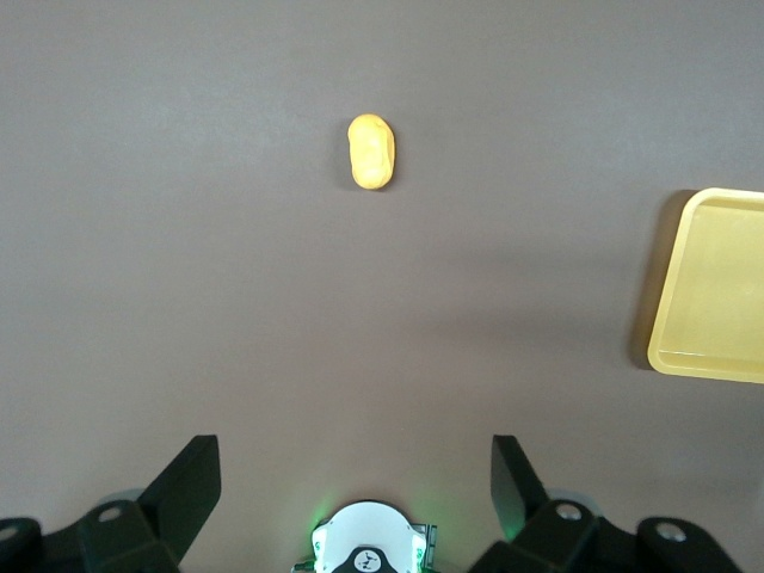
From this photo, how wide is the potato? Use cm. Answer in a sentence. I'd say 5.9 cm.
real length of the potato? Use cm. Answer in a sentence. It measures roughly 9.3 cm.
